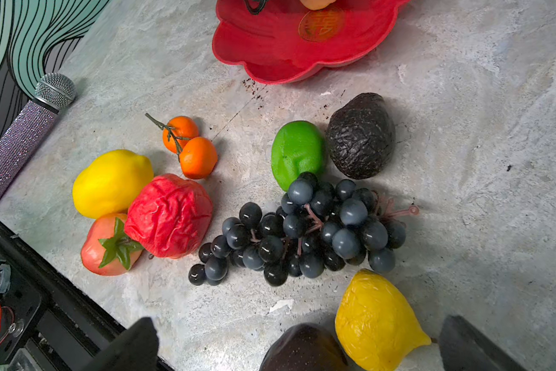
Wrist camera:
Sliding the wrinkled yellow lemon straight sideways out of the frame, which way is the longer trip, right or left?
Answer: left
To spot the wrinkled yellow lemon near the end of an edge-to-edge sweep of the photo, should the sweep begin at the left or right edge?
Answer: left
